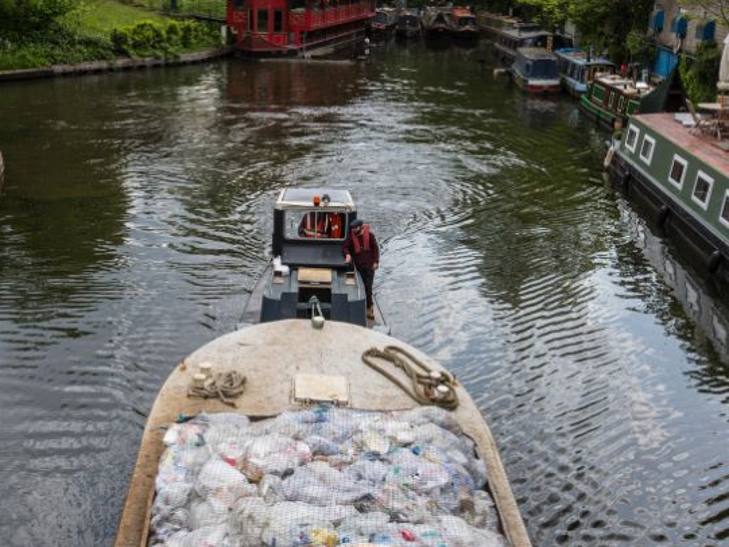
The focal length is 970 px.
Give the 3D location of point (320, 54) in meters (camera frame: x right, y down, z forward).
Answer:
(-2.81, -13.83, 61.04)

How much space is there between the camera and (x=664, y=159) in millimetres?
26291

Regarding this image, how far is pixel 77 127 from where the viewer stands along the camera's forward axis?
121 ft

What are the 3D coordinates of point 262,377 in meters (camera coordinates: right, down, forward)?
(-1.24, 1.26, 11.80)

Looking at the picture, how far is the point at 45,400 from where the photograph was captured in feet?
50.3

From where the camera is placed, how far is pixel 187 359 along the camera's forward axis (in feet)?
40.3

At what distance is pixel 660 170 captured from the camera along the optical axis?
2653 cm

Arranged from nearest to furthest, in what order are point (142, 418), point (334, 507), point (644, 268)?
point (334, 507), point (142, 418), point (644, 268)

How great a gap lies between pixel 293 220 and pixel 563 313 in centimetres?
608

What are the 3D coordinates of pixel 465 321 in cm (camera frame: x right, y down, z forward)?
(197, 93, 1911)

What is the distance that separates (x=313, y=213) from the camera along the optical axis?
1741cm

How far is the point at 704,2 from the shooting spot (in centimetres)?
3504

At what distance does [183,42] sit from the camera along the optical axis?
57.3 m

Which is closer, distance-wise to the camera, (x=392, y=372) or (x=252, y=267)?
(x=392, y=372)

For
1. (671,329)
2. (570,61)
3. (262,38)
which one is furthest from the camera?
(262,38)

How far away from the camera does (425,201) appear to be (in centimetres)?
2790

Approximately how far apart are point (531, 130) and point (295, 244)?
912 inches

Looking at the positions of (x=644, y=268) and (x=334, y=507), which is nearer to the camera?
(x=334, y=507)

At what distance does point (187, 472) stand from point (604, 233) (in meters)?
17.9

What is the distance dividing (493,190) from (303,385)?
18.7 metres

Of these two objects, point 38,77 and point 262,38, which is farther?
point 262,38

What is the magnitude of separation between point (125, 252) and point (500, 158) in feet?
50.6

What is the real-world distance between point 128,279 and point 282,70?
115ft
